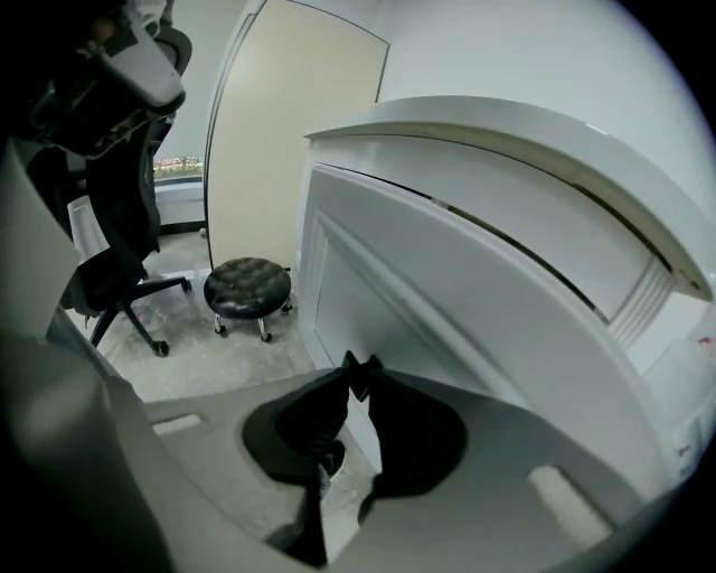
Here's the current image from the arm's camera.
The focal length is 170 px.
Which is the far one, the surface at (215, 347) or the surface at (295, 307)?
The surface at (295, 307)
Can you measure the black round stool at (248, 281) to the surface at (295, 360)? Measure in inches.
About 13.7 inches
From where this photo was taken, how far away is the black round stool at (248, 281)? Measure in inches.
About 22.2 inches
